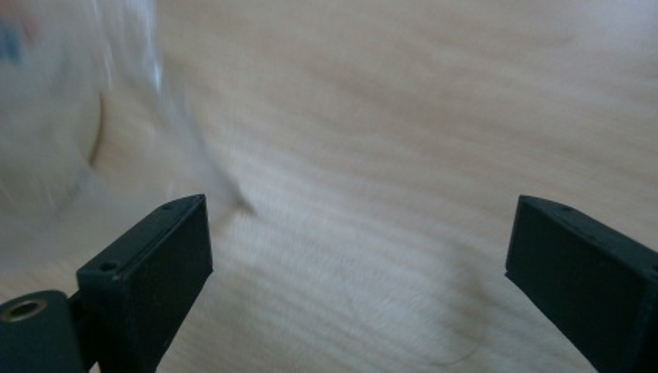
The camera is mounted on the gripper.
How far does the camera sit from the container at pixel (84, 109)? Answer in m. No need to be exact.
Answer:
Roughly 0.15 metres
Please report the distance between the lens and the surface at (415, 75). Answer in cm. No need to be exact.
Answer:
Roughly 15 centimetres
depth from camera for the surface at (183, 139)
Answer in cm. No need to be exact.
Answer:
Roughly 14 centimetres
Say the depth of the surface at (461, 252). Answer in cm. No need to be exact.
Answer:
Roughly 12 centimetres
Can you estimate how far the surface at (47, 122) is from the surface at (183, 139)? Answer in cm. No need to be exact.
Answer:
Roughly 6 centimetres
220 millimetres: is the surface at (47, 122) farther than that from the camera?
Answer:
No
